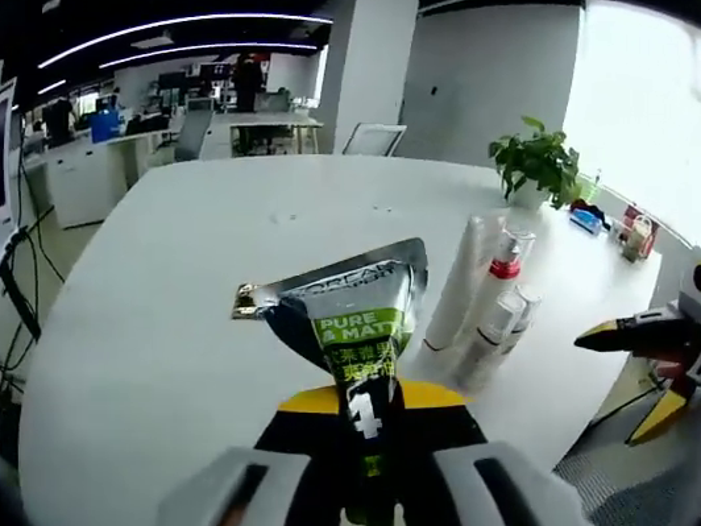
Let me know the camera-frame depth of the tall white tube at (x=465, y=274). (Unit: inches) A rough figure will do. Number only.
9
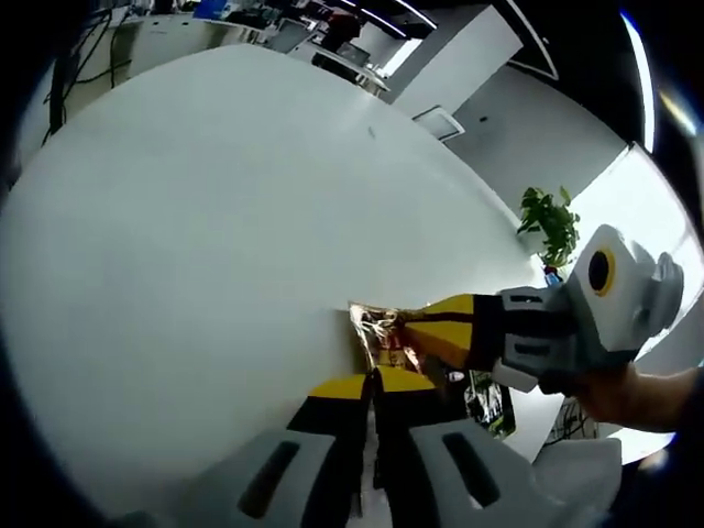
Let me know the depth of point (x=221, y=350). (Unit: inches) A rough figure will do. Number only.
4
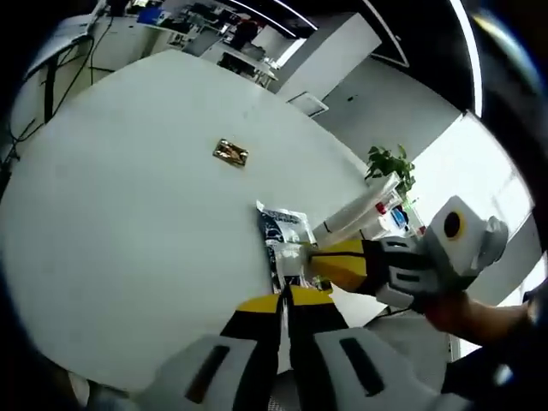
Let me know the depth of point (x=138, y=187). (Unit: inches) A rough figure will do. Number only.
7
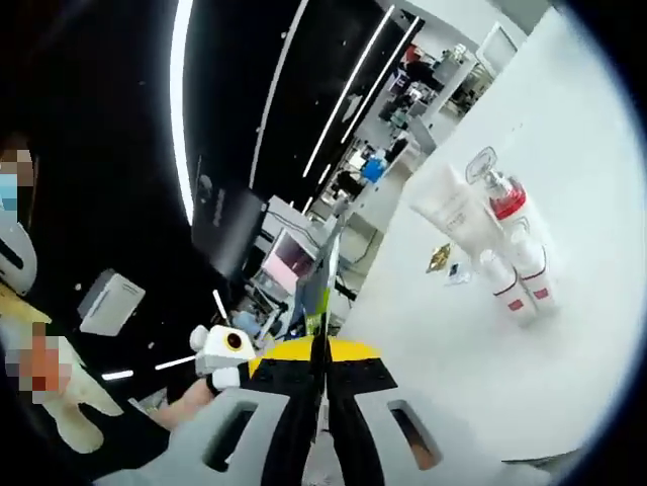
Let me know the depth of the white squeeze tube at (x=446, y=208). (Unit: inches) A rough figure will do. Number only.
7
